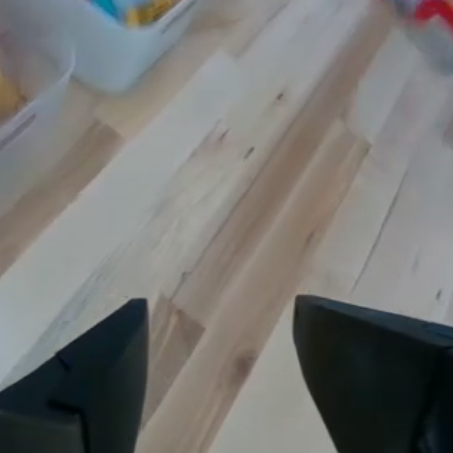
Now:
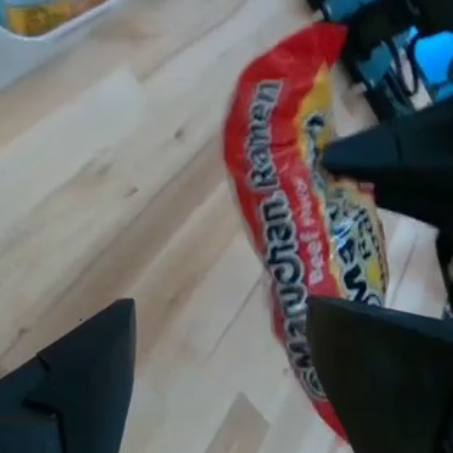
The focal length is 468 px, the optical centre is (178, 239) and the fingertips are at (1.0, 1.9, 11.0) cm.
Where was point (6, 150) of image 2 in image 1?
[142, 134]
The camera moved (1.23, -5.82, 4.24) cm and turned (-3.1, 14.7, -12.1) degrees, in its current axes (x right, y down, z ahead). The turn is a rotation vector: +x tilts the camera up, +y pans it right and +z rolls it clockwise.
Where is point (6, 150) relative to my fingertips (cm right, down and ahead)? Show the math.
Match in image 1: (142, 134)
Lens distortion: small
Without the rotation = (142, 134) rotated by (3.1, -14.7, 12.1) degrees = (43, 83)
Disparity in y = 83 − 150 = -67 px
Pixels from centre = 83 − 239 = -156 px
Depth = (focal length × move down − pixels from centre × move ahead) / disparity = (468 × (-5.82) − (-156) × 4.24) / (-67) = (-2723.76 − (-661.44)) / (-67) = -2062.32 / (-67) = 30.8 cm
Right of the camera = (x − centre x) × depth / focal length = (6 − 178) × 30.8 / 468 = -11.3 cm
Down from the camera = (y − centre y) × depth / focal length = (150 − 239) × 30.8 / 468 = -5.9 cm
Offset = (right, down, depth) − fingertips = (-11.3, -5.9, 30.8) − (1.0, 1.9, 11.0) = (-12.3, -7.8, 19.8) cm
Would closing now pinch that exact spot? no
